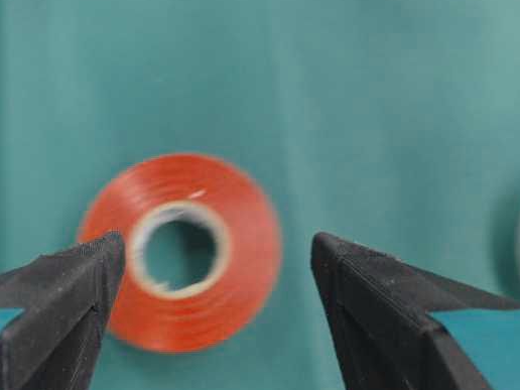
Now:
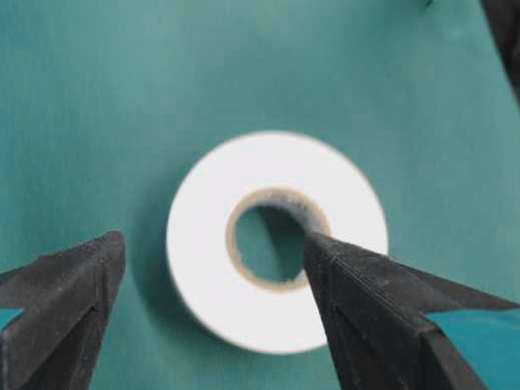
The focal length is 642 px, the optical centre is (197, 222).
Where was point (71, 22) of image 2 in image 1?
[448, 28]
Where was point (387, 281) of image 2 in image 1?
on the gripper
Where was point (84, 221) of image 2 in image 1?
[449, 197]
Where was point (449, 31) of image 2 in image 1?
out of view
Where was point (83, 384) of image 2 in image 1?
on the gripper
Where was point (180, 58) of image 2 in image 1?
out of view
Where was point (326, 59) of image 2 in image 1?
out of view
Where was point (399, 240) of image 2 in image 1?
out of view
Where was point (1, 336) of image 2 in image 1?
on the gripper
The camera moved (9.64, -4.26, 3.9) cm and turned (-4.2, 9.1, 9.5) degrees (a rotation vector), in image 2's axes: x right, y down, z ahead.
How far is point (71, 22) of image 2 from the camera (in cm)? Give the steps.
Same point in image 1: (448, 28)
Lens distortion: small
Corrected for the turn = (448, 28) rotated by (4.2, -9.1, -9.5) degrees = (304, -45)
Disparity in x = 304 - 71 = 233 px
Pixels from centre = 304 - 197 = 107 px
Depth = (focal length * move right - pixels from centre * move ahead) / disparity = (642 * 9.64 - 107 * 3.9) / 233 = (6188.88 - 417.3) / 233 = 5771.58 / 233 = 24.8 cm
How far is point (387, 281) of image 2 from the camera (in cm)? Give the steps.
Same point in image 1: it moves with the camera, so can't triangulate
Depth by eye ≈ 11.6 cm
